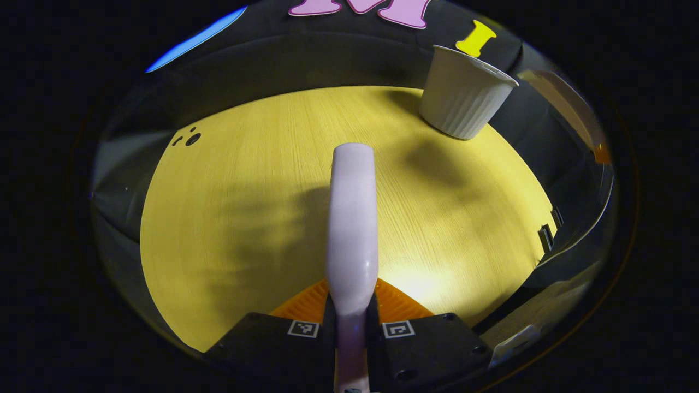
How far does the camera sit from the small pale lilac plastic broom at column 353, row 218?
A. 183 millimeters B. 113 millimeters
B. 113 millimeters
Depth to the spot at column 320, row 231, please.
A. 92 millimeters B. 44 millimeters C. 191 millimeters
C. 191 millimeters
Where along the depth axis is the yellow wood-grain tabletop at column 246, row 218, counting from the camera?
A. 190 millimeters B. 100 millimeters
A. 190 millimeters
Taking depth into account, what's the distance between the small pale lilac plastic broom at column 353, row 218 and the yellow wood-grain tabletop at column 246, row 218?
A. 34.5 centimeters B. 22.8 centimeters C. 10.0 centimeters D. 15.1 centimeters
D. 15.1 centimeters
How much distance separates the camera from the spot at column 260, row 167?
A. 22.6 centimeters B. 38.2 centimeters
A. 22.6 centimeters
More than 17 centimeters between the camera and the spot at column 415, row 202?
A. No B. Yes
B. Yes
